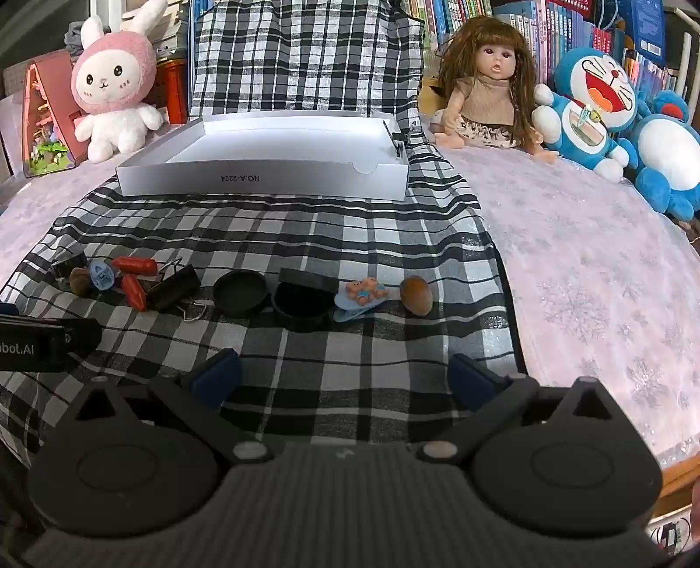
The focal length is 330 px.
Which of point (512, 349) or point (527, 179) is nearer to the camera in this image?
point (512, 349)

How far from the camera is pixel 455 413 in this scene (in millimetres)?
137

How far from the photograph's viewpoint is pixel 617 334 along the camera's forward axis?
16.9cm

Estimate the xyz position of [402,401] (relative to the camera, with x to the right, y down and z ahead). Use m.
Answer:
(0.025, 0.056, 0.140)

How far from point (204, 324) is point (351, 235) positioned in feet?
0.409

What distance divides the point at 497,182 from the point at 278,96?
0.365 m

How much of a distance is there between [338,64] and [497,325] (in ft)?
1.584

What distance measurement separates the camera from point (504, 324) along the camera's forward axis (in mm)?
171

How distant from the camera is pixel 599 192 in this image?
356 millimetres

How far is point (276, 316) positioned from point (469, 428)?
129mm

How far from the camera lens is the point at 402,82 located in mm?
460

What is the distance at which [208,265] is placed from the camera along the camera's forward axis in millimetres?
208

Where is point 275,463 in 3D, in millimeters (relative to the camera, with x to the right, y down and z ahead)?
(-13, 35, 53)

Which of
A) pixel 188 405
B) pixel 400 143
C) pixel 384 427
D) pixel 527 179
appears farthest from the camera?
pixel 527 179

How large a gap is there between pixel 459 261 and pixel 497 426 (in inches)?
6.50

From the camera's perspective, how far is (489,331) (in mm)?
170

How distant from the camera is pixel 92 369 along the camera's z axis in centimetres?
13.9

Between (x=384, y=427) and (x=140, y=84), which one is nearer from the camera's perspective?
(x=384, y=427)

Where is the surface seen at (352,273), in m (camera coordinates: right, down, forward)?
(0.004, -0.003, 0.208)

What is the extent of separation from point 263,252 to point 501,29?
0.480m

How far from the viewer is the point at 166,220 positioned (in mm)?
255

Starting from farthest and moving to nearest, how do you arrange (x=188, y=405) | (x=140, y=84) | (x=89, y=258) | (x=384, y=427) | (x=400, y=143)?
(x=140, y=84)
(x=400, y=143)
(x=89, y=258)
(x=384, y=427)
(x=188, y=405)

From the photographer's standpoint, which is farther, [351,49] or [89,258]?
[351,49]
